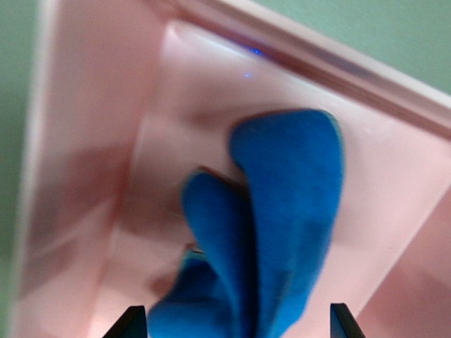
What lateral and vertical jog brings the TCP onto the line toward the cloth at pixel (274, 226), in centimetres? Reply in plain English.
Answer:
1.9 cm right and 4.2 cm up, roughly.
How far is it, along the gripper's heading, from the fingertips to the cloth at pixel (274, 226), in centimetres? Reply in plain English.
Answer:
Close to 0.9 cm.
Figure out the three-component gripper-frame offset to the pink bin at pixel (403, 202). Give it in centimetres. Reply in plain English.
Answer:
The pink bin at pixel (403, 202) is 11.8 cm right, 4.6 cm up and 7.3 cm forward.
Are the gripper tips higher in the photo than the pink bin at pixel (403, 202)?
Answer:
No.
